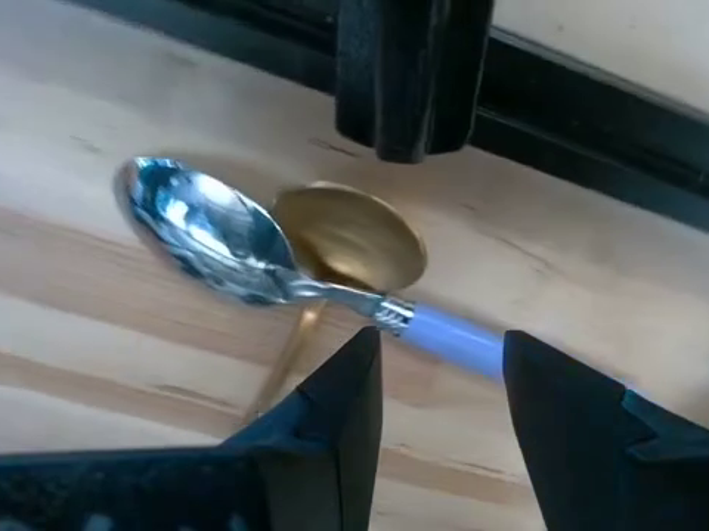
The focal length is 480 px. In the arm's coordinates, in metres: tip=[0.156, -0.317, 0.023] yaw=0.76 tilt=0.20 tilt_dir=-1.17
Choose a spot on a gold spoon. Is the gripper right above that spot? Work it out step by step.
Gold spoon: at (359, 250)
Going straight down, the gripper lands at: (455, 273)
Gap right in the image ≈ -0.025 m
Gap up in the image ≈ 0.011 m
Image right, in the arm's axes = (cos(yaw), sin(yaw)) = (cos(0.76), sin(0.76)) = (0.725, 0.689)
Image up, in the arm's axes = (-sin(yaw), cos(yaw)) = (-0.689, 0.725)
Move = gap right × image right + gap up × image up = -0.025 × (0.725, 0.689) + 0.011 × (-0.689, 0.725) = (-0.026, -0.009) m
Goal = tip + move = (0.156, -0.317) + (-0.026, -0.009) = (0.130, -0.326) m
Distance to move = √((-0.026)² + (-0.009)²) = 0.028 m
Lined up (within 0.02 m)? 0.028 ≥ 0.02, so no
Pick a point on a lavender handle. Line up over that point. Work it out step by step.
Lavender handle: at (440, 332)
Going straight down, the gripper lands at: (455, 273)
Gap right in the image ≈ -0.002 m
Gap up in the image ≈ -0.017 m
Image right, in the arm's axes = (cos(yaw), sin(yaw)) = (cos(0.76), sin(0.76)) = (0.725, 0.689)
Image up, in the arm's axes = (-sin(yaw), cos(yaw)) = (-0.689, 0.725)
Move = gap right × image right + gap up × image up = -0.002 × (0.725, 0.689) + (-0.017) × (-0.689, 0.725) = (0.010, -0.014) m
Goal = tip + move = (0.156, -0.317) + (0.010, -0.014) = (0.166, -0.331) m
Distance to move = √(0.010² + (-0.014)²) = 0.017 m
Lined up before moving (within 0.02 m)? 0.017 < 0.02, so yes
